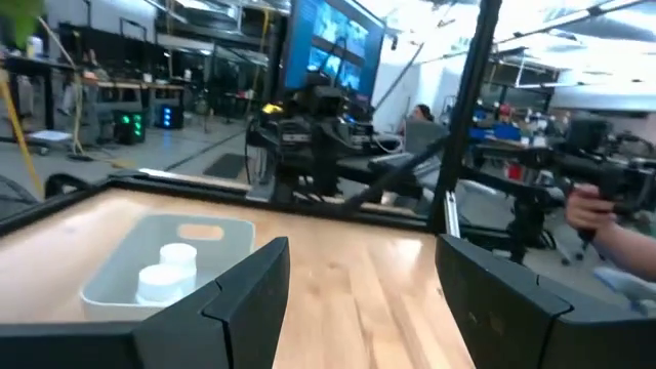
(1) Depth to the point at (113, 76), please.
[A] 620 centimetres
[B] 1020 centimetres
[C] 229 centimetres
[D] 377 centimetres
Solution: D
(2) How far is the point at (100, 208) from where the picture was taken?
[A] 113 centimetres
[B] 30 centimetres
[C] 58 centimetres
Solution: C
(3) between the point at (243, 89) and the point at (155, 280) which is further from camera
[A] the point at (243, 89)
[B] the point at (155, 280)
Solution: A
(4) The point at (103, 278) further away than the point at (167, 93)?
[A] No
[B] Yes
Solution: A
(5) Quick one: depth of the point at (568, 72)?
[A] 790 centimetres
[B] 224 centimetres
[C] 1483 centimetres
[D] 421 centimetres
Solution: D
